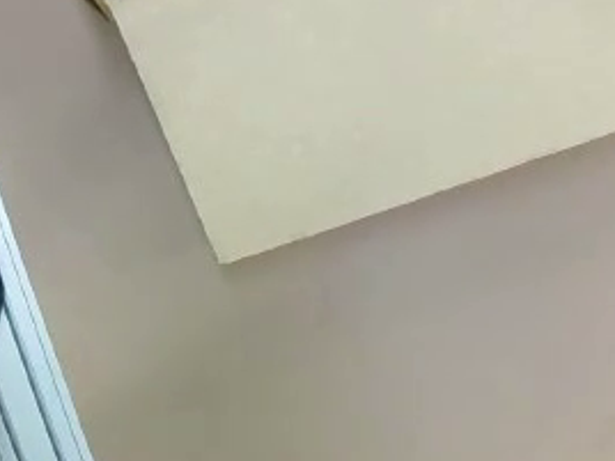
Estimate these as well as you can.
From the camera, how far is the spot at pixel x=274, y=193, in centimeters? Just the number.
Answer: 31.4
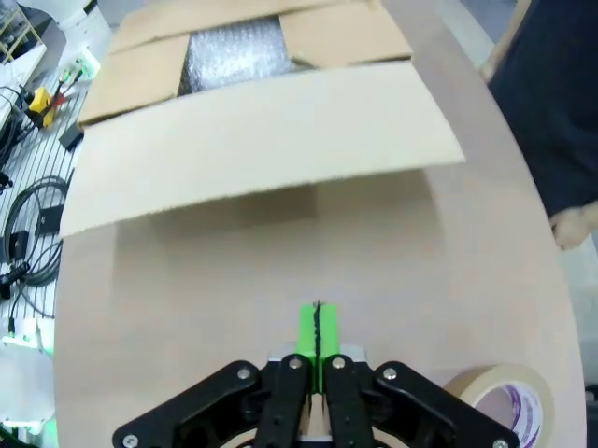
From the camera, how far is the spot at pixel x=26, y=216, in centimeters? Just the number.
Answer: 55.7
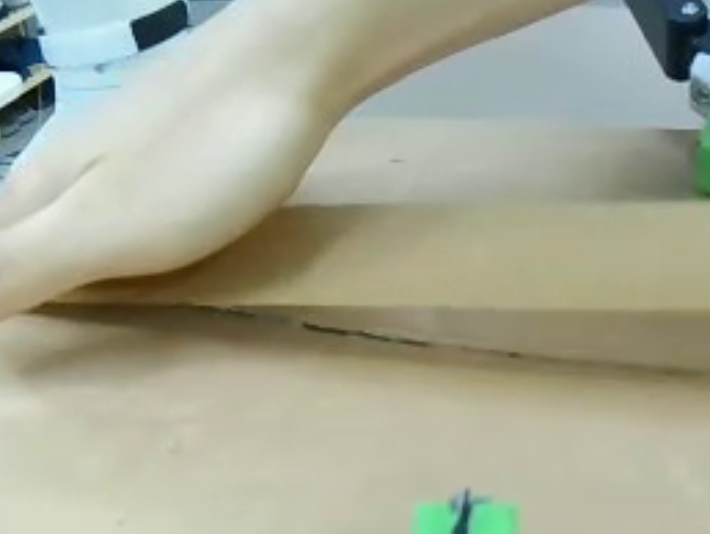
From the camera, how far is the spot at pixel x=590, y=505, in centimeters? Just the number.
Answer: 17.4
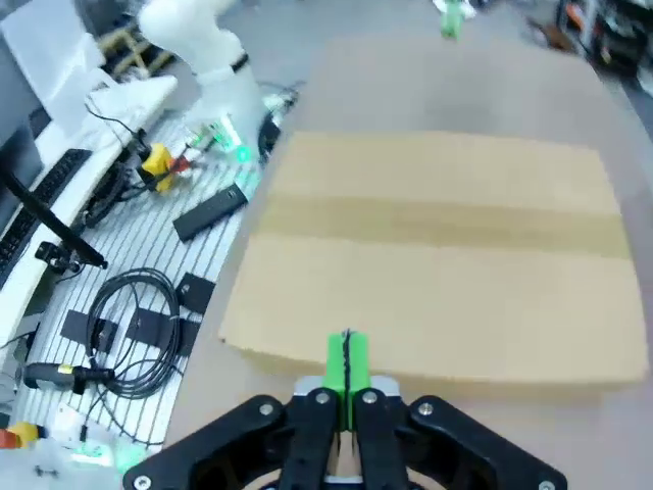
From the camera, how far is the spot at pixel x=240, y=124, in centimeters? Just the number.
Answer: 71.7
